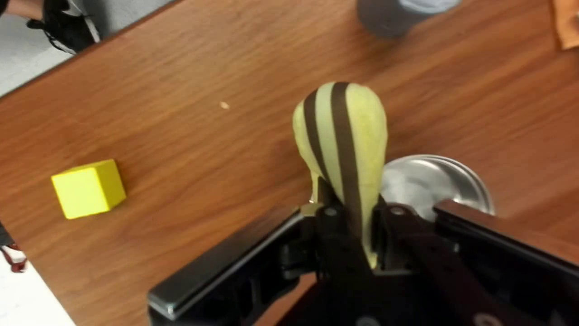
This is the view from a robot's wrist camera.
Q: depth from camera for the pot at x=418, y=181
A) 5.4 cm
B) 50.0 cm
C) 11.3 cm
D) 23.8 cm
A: D
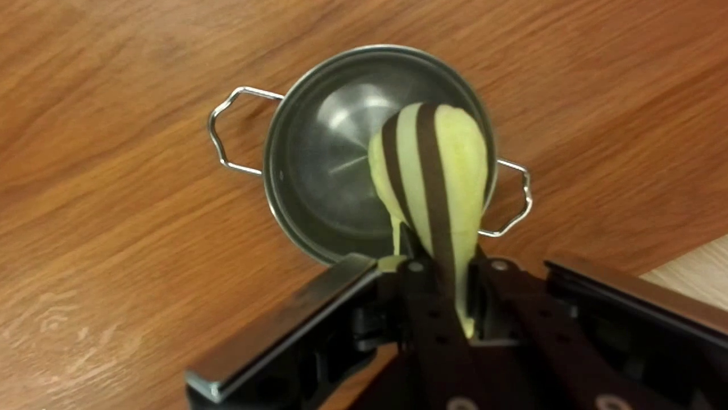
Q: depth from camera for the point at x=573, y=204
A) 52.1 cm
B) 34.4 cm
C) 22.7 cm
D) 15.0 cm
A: C
